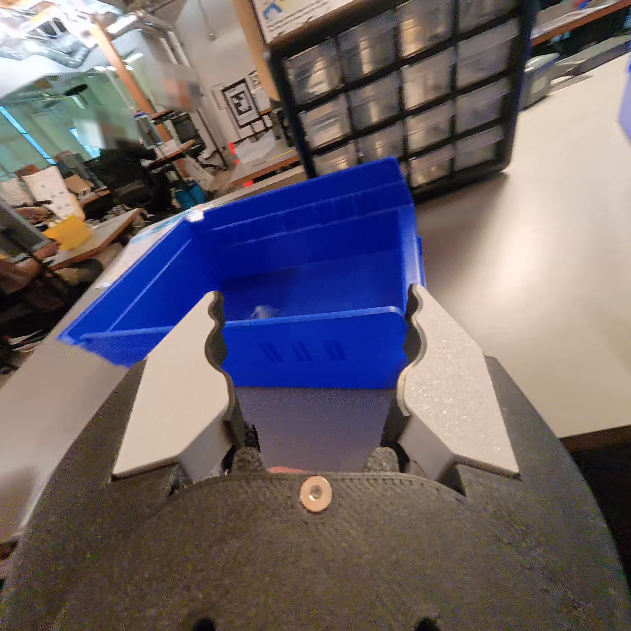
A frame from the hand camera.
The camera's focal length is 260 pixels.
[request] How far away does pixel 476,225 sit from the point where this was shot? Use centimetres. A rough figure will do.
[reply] Roughly 31 cm from the viewpoint.
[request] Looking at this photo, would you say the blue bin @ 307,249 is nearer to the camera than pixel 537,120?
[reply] yes
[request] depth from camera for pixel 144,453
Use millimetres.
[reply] Around 61 mm.
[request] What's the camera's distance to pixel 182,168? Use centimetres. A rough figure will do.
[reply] That's 425 cm.
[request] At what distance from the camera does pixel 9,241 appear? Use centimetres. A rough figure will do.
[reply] Its depth is about 152 cm.
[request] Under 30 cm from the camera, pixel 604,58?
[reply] no
